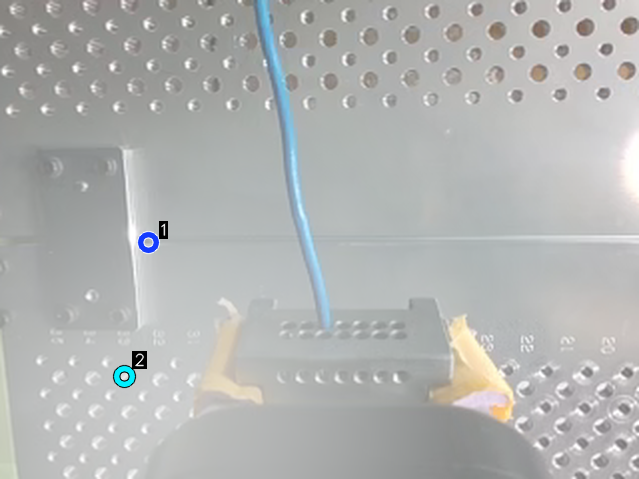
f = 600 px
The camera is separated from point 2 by 35 centimeters.
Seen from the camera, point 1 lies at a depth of 33 centimeters.
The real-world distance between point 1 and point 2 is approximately 8 centimeters.
